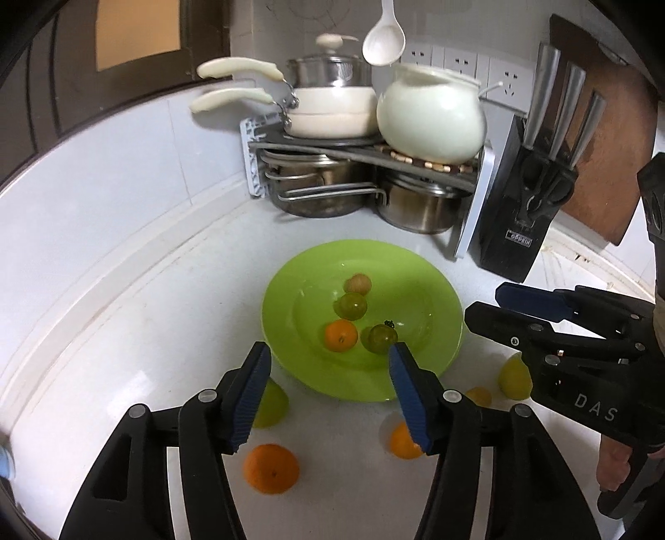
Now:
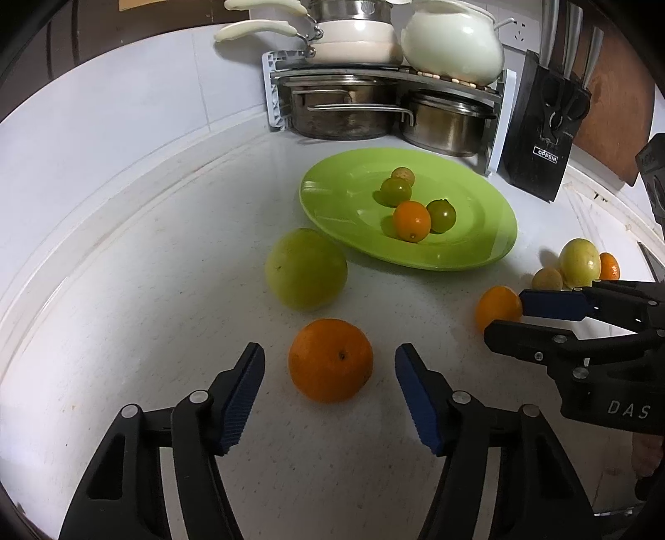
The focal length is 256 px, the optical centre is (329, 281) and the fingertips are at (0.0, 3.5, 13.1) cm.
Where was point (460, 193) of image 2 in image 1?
[413, 296]
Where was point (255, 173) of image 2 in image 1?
[231, 262]
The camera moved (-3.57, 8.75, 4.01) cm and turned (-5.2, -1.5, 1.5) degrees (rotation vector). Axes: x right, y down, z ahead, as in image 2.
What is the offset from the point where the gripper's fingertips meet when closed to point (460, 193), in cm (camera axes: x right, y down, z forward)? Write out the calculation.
Match in image 1: (413, 296)
Lens distortion: too large to triangulate
Depth by eye ≈ 24.8 cm
Right of the camera ≈ 14.7 cm
Down from the camera ≈ -9.9 cm
Offset = (right, down, depth) - fingertips = (14.7, -9.9, 24.8) - (0.0, 3.5, 13.1) = (14.7, -13.4, 11.7) cm
Would closing now pinch that exact spot? no
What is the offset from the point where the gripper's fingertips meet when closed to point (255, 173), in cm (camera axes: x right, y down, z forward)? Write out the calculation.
Match in image 1: (231, 262)
Lens distortion: too large to triangulate
Depth by eye ≈ 30.6 cm
Right of the camera ≈ -9.7 cm
Down from the camera ≈ -14.2 cm
Offset = (right, down, depth) - fingertips = (-9.7, -14.2, 30.6) - (0.0, 3.5, 13.1) = (-9.7, -17.7, 17.5) cm
Would closing now pinch that exact spot? no
